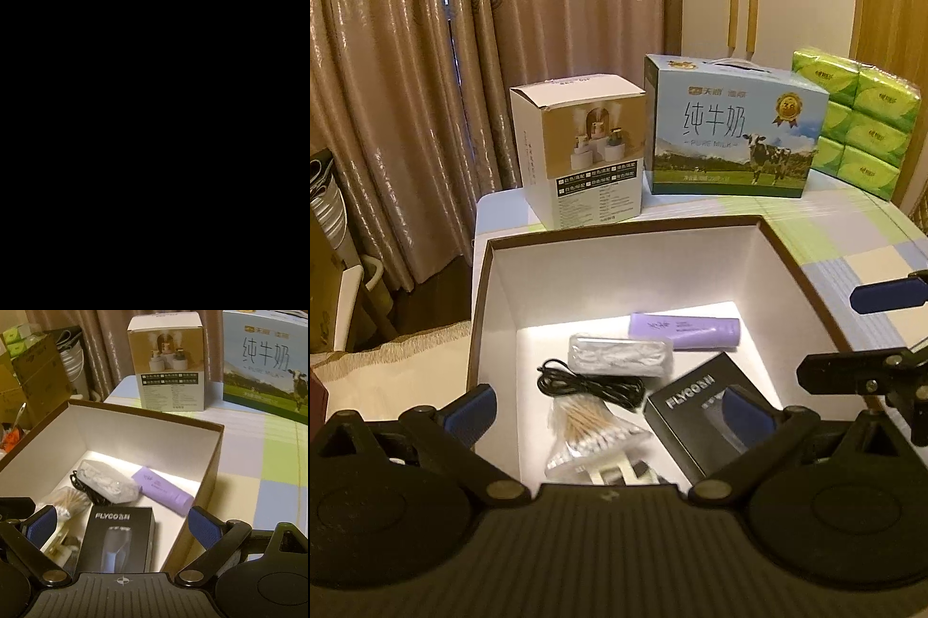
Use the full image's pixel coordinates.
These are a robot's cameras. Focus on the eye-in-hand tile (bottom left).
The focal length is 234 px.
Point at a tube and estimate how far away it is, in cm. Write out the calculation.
Position in the image: (163, 490)
Opposite edges: (155, 501), (168, 481)
Span in the image = √((168 − 155)² + (501 − 481)²) = 24 px
Physical span ≈ 3.2 cm
Distance from the camera = focal length × physical span ÷ span in the image = 234 × 3.2 ÷ 24 = 31.2 cm
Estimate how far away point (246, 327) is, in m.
0.320
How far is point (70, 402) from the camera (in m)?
0.353
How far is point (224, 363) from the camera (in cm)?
40.0
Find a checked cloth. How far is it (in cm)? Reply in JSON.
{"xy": [294, 474], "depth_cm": 29.5}
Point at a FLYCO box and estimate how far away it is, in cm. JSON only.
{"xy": [117, 539], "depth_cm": 24.7}
